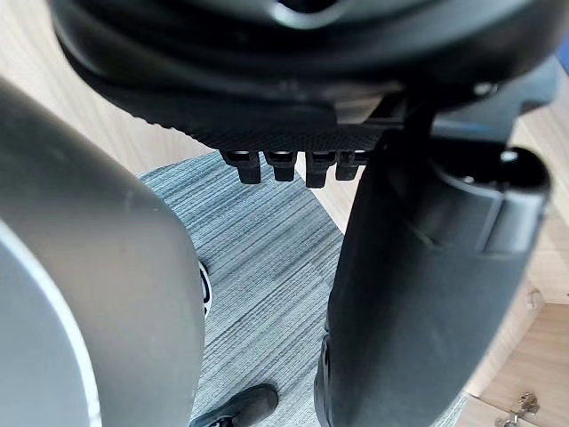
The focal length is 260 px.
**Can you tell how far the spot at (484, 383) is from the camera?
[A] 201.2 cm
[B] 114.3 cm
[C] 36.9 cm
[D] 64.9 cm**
D

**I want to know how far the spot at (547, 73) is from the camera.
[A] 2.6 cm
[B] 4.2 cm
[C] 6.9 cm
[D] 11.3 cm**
C

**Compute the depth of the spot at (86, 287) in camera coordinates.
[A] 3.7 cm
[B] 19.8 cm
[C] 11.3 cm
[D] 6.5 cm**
D

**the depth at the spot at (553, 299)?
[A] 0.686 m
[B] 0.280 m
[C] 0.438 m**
A

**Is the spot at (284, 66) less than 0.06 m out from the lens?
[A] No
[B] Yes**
B

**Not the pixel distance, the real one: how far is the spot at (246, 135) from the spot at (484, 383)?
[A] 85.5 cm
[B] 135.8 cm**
A

